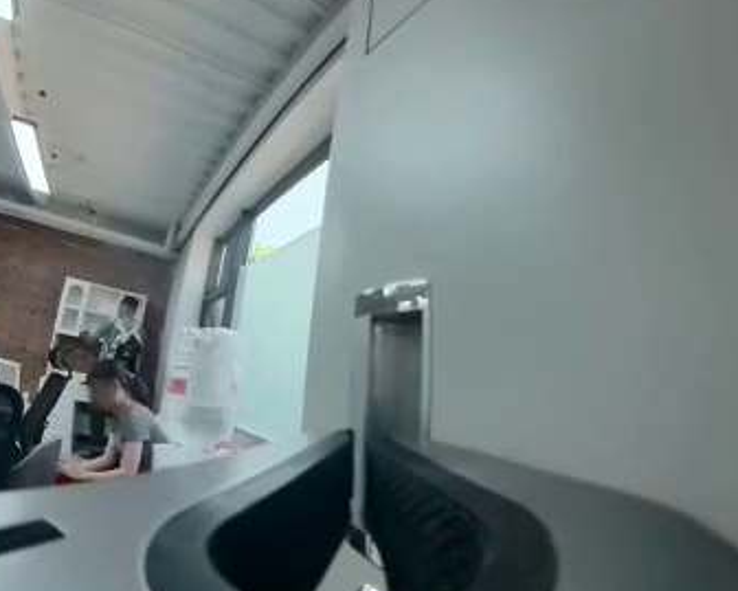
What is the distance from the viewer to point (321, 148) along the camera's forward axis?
2.037 m

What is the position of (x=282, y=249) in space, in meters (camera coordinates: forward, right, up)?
(2.247, -0.607, 0.318)

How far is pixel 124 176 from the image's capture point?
9.025 ft

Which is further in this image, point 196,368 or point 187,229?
point 187,229

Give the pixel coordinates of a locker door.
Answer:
(690,212)

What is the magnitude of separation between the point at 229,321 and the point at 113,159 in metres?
1.937

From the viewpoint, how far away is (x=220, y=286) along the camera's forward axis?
10.215 ft

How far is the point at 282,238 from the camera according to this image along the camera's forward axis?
7.516ft

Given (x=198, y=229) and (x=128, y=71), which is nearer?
(x=128, y=71)

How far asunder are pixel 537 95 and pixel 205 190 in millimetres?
3386

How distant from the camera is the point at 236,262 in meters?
2.844

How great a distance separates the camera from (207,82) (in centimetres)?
181.3

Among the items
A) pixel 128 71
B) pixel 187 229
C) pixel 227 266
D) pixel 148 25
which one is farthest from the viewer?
pixel 187 229

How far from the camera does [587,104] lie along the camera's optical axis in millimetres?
102

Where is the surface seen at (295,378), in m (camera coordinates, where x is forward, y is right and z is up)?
(1.823, -0.410, -0.473)

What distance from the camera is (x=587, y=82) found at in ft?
0.333

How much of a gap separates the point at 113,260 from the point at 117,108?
7.116 ft

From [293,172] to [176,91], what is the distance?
1.032m
